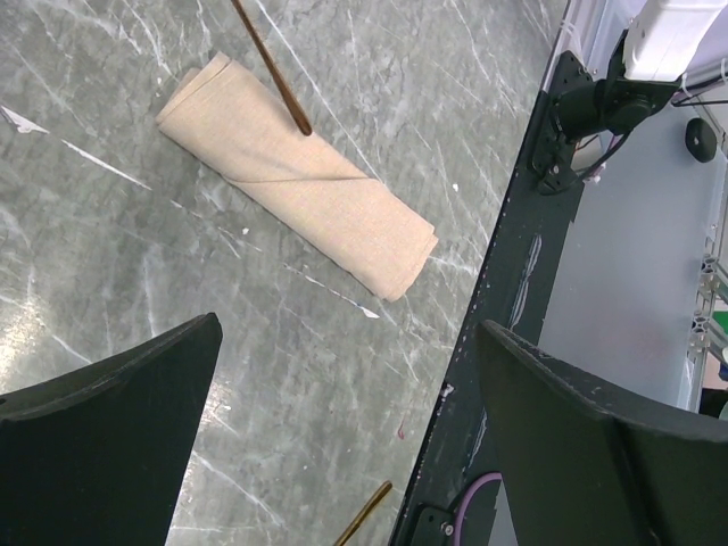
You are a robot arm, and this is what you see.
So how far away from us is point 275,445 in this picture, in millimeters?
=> About 372 millimeters.
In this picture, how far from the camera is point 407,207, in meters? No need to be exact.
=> Point 407,207 sits about 0.43 meters away.
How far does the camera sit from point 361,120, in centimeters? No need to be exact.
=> 43 centimeters or so.
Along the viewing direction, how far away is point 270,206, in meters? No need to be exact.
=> Maybe 0.36 meters.
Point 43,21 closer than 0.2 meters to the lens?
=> no
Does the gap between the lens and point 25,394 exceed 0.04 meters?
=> yes
